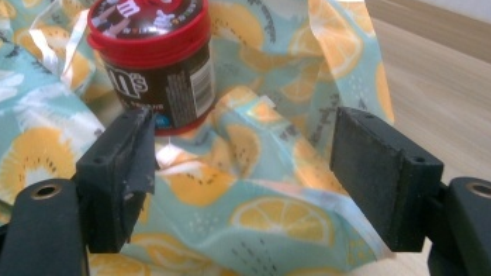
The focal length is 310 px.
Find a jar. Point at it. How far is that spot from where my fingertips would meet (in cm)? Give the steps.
Where the fingertips would meet: pixel (240, 124), depth ≈ 11.2 cm
Jar: pixel (152, 44), depth ≈ 14.2 cm
Ahead = object depth − fingertip depth = 14.2 − 11.2 = 3.0 cm
Right of the fingertips ≈ -3.8 cm
Down from the fingertips ≈ -3.5 cm
Straight-line distance = √(ahead² + right² + down²) = √(3.0² + (-3.8)² + (-3.5)²) = 6.0 cm
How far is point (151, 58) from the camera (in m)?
0.147
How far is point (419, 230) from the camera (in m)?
0.070
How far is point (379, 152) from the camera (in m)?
0.076
